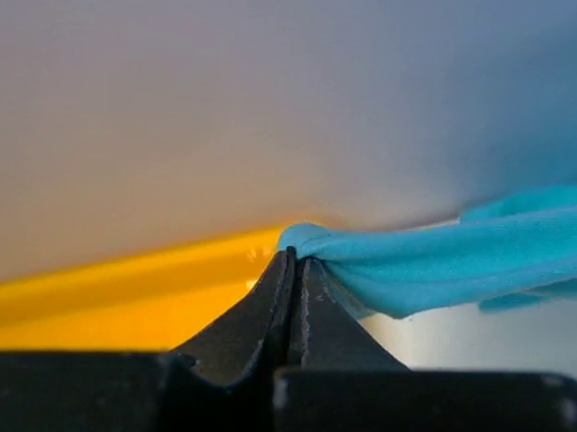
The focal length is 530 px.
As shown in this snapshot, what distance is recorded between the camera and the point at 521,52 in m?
0.212

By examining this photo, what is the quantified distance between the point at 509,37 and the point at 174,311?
31.2 cm

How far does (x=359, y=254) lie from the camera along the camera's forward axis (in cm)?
15.1

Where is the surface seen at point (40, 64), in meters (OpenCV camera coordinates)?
(-0.090, -0.055, 0.197)

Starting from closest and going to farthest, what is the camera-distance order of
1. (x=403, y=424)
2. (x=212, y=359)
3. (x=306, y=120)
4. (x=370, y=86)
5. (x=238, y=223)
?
(x=403, y=424), (x=212, y=359), (x=370, y=86), (x=306, y=120), (x=238, y=223)

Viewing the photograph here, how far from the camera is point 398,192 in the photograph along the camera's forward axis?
34.3 centimetres

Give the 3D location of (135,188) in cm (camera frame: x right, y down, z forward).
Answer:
(-8.4, -1.6, 29.8)

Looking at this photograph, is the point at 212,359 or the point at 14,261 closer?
the point at 212,359

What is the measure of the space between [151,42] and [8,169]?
0.122 metres

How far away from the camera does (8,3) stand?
17.0cm

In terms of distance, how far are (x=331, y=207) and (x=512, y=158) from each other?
0.118m

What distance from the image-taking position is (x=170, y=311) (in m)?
0.418

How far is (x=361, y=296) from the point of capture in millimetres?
152

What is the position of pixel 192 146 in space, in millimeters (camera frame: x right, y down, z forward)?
(-46, -34, 260)

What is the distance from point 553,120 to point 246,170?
0.165m

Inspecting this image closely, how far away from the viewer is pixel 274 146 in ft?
0.880

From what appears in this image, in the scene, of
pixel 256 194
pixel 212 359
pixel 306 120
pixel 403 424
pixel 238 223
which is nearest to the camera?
pixel 403 424

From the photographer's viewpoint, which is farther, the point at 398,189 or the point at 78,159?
the point at 398,189

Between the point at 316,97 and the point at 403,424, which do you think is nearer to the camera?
the point at 403,424

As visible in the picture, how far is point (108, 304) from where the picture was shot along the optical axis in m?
0.427

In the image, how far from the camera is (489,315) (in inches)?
13.82

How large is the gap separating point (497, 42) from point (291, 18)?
0.084 m
